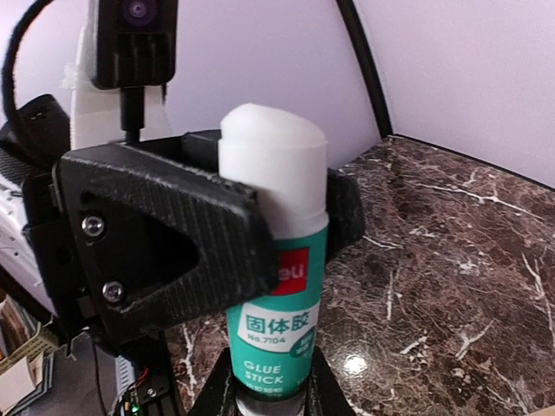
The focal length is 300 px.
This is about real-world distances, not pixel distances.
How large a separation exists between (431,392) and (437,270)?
181 millimetres

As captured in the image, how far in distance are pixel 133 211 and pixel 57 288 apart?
0.047 m

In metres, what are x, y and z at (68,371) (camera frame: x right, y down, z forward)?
(-0.459, 0.372, 0.503)

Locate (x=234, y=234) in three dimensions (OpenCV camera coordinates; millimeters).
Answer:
(-6, 4, 47)

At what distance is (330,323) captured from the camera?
39.9 cm

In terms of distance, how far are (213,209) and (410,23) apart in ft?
2.153

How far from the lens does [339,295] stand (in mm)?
428

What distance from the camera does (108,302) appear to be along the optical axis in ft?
0.270

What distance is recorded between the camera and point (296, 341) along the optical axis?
0.201 feet

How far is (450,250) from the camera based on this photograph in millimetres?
396

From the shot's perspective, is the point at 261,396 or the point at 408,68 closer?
the point at 261,396

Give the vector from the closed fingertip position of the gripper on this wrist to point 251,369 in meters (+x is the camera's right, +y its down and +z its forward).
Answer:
(-0.005, -0.013, -0.029)

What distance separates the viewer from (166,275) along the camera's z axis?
9.3 cm

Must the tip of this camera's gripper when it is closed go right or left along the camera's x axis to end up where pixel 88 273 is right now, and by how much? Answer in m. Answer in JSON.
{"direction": "left", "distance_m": 0.059}

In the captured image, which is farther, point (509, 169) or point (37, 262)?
point (509, 169)

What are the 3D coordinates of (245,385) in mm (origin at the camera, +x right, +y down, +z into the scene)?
(-6, 46, 68)

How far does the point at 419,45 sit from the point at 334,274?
1.630 feet

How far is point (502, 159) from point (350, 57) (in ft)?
1.423

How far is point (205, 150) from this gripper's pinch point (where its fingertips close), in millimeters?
77

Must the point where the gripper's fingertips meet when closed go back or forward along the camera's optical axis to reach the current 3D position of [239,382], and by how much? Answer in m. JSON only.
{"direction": "back", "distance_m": 0.025}

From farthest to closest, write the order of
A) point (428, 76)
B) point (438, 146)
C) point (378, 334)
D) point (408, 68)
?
1. point (438, 146)
2. point (408, 68)
3. point (428, 76)
4. point (378, 334)

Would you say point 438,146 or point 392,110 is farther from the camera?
point 392,110

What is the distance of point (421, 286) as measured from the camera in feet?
1.240

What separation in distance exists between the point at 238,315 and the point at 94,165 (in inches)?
2.07

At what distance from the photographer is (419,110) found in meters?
0.624

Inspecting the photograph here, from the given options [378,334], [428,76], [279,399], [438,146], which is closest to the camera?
[279,399]

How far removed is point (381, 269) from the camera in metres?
0.432
